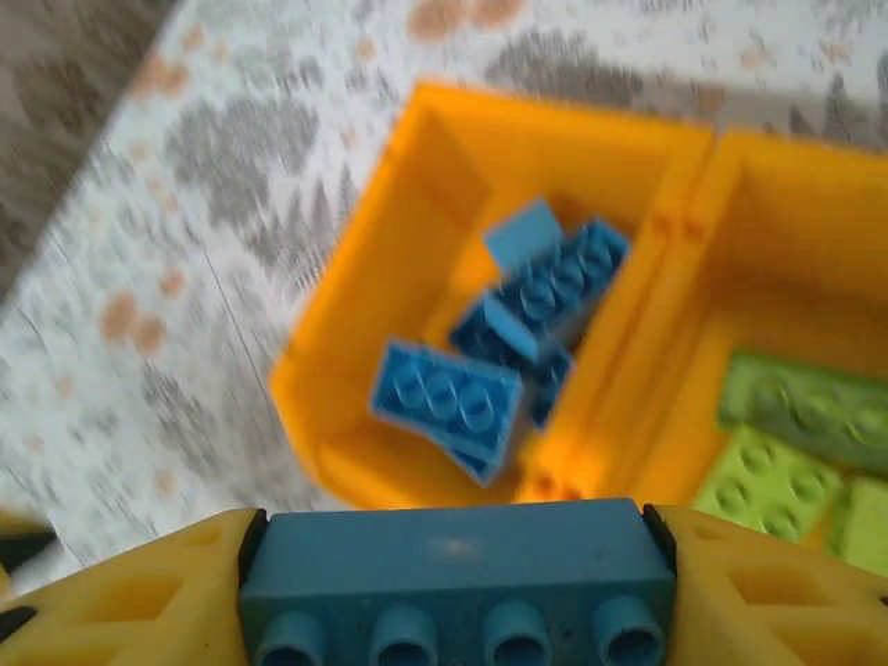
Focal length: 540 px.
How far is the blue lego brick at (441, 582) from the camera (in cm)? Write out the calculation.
Real size ≈ 5.5 cm
Opposite edges: (244, 582), (675, 582)
Size in the image = 675 - 244 = 431 px
Depth = focal length * real size / size in the image = 540 * 5.5 / 431 = 6.9 cm
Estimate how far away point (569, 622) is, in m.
0.069
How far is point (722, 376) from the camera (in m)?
0.217
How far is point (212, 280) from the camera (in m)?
0.361
